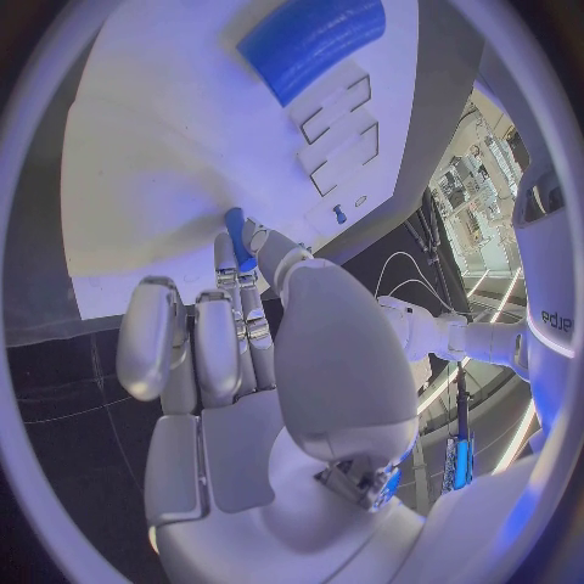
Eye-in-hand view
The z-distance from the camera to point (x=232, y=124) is 0.076 m.
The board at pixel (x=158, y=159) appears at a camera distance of 0.068 m.
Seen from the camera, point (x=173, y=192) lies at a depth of 0.092 m.
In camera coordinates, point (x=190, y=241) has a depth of 0.143 m.
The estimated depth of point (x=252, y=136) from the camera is 0.089 m.
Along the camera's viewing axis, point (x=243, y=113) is 0.073 m out.
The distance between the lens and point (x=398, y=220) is 0.513 m.
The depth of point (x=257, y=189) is 0.132 m.
